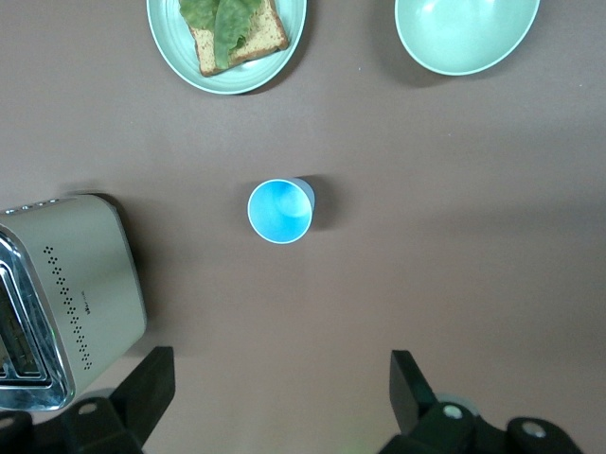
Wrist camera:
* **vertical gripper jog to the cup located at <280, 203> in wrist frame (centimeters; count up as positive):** +6.9
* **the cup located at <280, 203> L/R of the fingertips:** left
